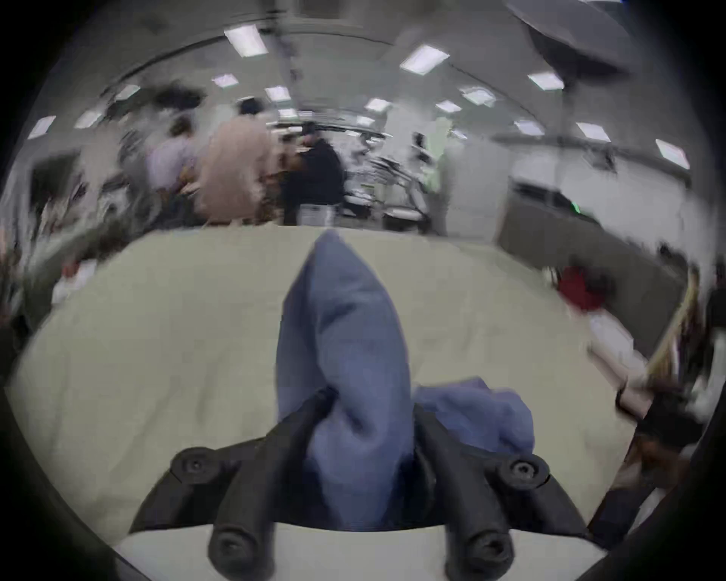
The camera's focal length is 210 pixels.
Determine the distance from point (508,387) to point (235,235). Answer in meters. 1.045 m.
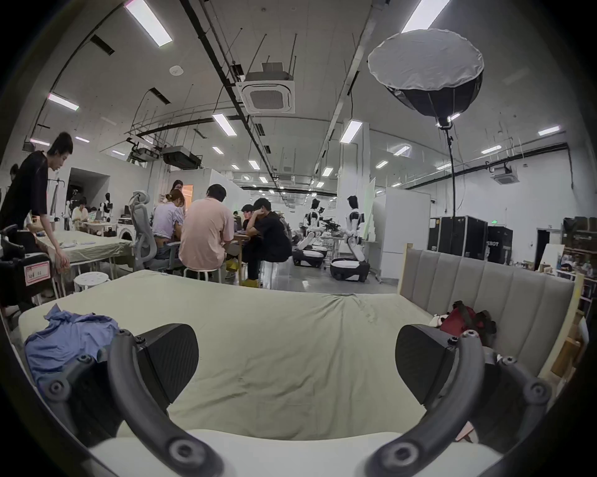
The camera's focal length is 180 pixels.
Determine the distance from point (448,292) to point (339,381). Answer in meters. 0.809 m.
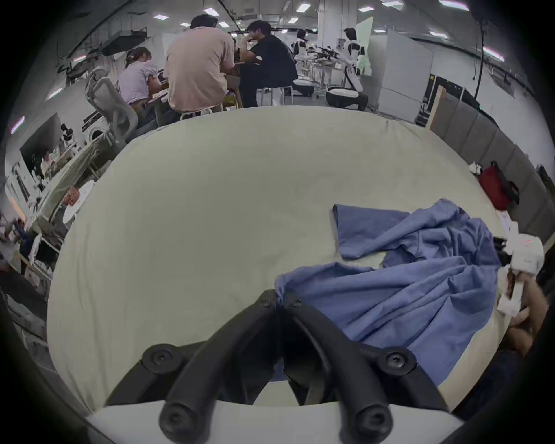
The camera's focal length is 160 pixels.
Determine the distance from point (368,104) to point (411,166). Answer in meters. 3.219 m.
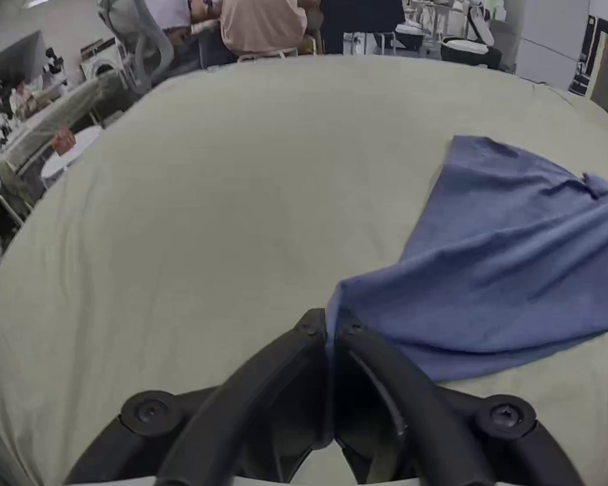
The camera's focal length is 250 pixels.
Determine the distance from point (287,248) to point (406,46). Answer in meters. 3.672 m.
